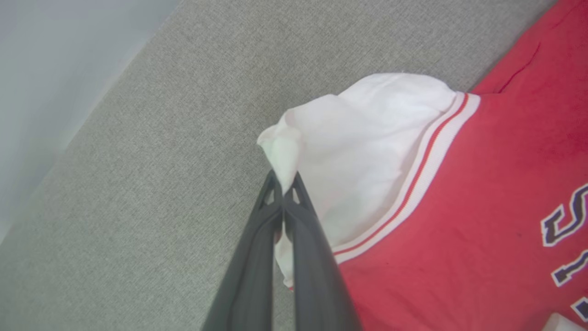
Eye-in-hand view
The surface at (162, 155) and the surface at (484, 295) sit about 25.0 cm from each other.
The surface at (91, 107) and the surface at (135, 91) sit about 5.4 cm from each other.
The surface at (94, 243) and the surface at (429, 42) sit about 29.5 cm from each other.
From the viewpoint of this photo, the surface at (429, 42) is 15.2 cm away.
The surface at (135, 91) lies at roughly 17.9 cm from the camera.
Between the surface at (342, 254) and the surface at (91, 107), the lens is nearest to the surface at (342, 254).
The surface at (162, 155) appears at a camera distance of 17.0 cm.
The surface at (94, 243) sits 17.3 cm from the camera.
